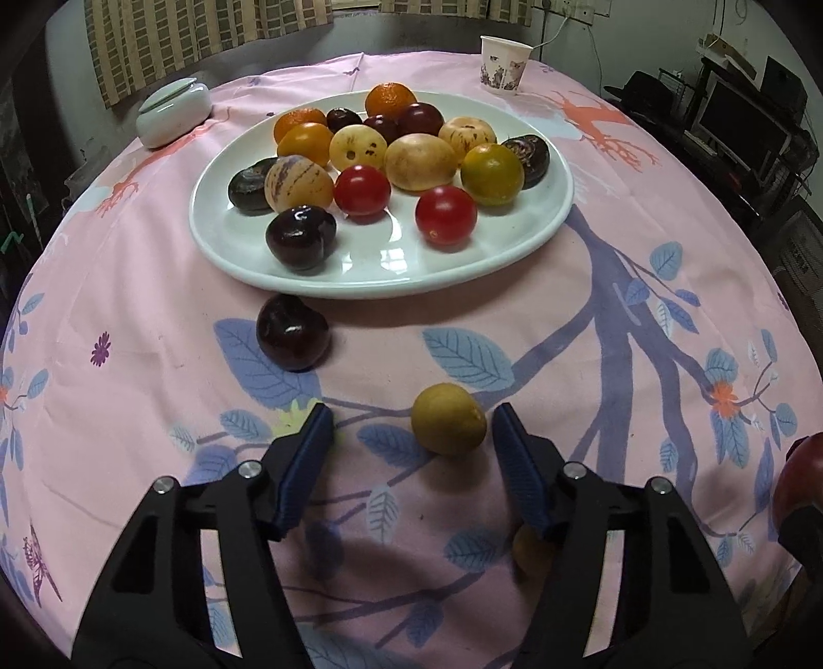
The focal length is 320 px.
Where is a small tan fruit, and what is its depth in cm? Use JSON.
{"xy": [447, 419], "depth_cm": 10.2}
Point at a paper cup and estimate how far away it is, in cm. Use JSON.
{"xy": [507, 75], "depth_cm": 30.9}
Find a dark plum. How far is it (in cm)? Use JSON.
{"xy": [292, 335], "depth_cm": 12.0}
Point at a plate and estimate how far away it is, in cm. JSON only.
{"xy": [381, 259], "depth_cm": 16.0}
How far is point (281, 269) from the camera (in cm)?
14.9
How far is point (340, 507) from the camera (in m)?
0.102
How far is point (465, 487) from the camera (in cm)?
10.7
